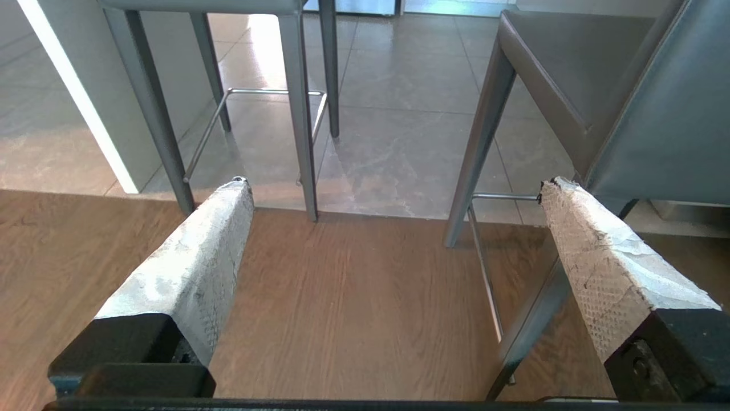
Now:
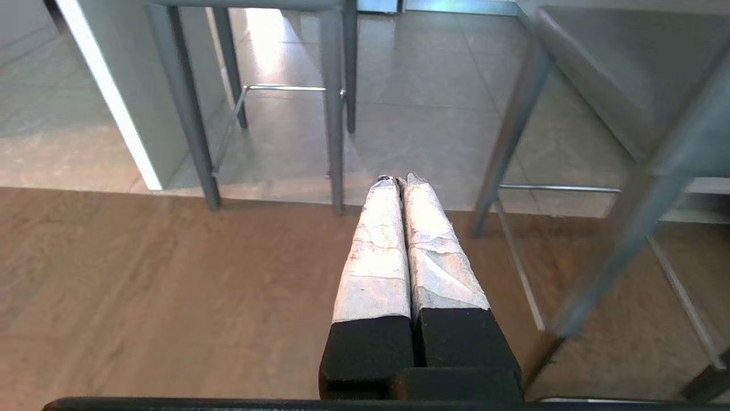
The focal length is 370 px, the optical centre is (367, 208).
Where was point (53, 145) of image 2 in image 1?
[37, 146]
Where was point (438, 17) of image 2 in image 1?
[436, 20]
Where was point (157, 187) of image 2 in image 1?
[133, 191]
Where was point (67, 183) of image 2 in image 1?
[46, 185]
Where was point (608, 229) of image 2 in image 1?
[548, 250]
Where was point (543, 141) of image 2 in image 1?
[532, 147]
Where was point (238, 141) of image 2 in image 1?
[220, 145]
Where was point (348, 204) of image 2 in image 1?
[324, 210]
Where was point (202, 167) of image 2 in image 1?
[173, 172]
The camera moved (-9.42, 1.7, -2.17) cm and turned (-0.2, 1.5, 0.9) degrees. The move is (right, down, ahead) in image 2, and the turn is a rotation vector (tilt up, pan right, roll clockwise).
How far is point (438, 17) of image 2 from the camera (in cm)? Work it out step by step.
Match in image 1: (436, 20)
Lens distortion: small
With the camera's turn undone = (436, 20) rotated by (0.2, -1.5, -0.9) degrees = (423, 18)
Parallax in x = 423 - 438 = -15 px
Pixels from centre = 423 - 367 = 56 px
Depth = (focal length · move right - pixels from centre · move ahead) / parallax = (370 · (-9.42) - 56 · (-2.17)) / (-15) = (-3485.4 - (-121.52)) / (-15) = -3363.88 / (-15) = 224.3 cm
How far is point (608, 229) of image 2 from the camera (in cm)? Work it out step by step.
Match in image 1: (548, 250)
Lens distortion: small
With the camera's turn undone = (548, 250) rotated by (0.2, -1.5, -0.9) degrees = (537, 245)
Parallax in x = 537 - 608 = -71 px
Pixels from centre = 537 - 367 = 170 px
Depth = (focal length · move right - pixels from centre · move ahead) / parallax = (370 · (-9.42) - 170 · (-2.17)) / (-71) = (-3485.4 - (-368.9)) / (-71) = -3116.5 / (-71) = 43.9 cm
